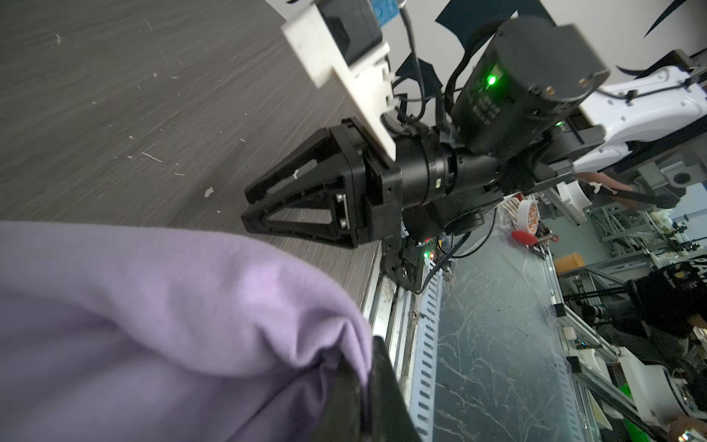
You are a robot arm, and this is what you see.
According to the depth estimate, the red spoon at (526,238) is 64.8 centimetres from the camera.
